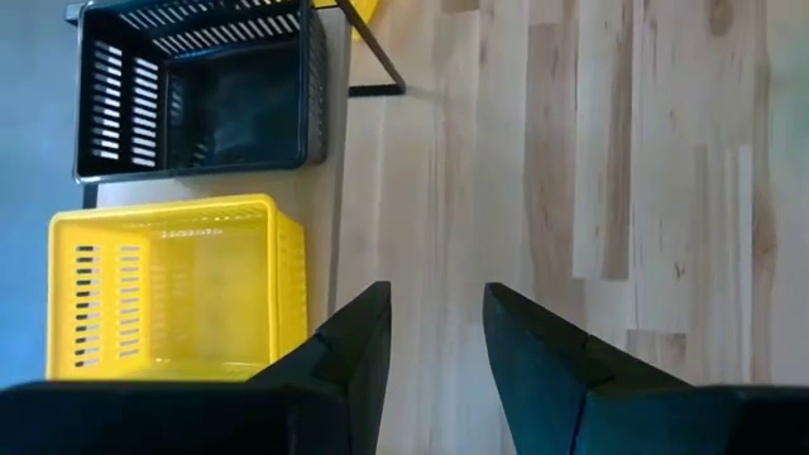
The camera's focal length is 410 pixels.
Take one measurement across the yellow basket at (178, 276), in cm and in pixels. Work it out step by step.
Actual size ≈ 15.8 cm
Opposite edges: (49, 287), (305, 287)
Apparent size = 305 − 49 = 256 px
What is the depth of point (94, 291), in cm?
26.8
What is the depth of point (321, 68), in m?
0.245
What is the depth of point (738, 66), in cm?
33.4
